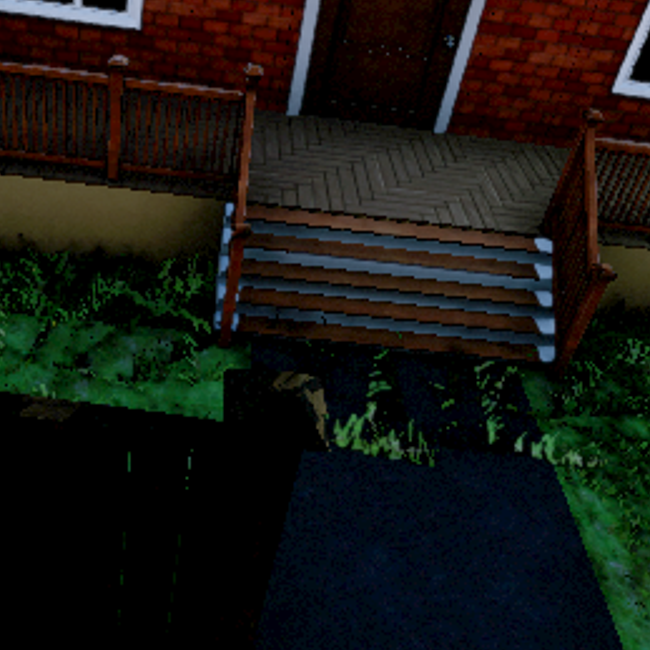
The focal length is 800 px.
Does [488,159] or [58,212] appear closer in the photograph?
[58,212]

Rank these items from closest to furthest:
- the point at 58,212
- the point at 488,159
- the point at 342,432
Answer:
1. the point at 342,432
2. the point at 58,212
3. the point at 488,159

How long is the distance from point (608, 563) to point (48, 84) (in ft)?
22.4

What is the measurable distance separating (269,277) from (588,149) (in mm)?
2851

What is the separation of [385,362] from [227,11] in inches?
154

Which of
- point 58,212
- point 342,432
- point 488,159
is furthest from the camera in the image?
point 488,159

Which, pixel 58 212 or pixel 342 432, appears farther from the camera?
pixel 58 212

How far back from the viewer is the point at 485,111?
29.0 ft

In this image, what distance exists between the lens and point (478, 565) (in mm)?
5421

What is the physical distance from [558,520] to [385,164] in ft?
12.7

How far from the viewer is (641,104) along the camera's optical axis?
29.4 feet

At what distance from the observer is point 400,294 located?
23.1 ft

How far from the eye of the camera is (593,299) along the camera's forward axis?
21.6ft

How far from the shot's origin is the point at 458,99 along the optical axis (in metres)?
8.73

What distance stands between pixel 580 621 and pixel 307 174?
442 cm

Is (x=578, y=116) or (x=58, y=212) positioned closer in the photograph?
(x=58, y=212)

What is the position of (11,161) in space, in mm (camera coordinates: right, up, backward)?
(-2772, 1441, -6793)

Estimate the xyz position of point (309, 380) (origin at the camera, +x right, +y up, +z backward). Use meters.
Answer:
(-0.06, -0.18, -2.69)

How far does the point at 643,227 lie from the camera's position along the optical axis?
7627 mm

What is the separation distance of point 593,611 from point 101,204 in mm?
4928

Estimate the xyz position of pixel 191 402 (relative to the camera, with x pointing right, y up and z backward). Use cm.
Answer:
(-103, -58, -603)

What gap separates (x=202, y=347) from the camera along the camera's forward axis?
6.50 metres

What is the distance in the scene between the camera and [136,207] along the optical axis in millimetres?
6959
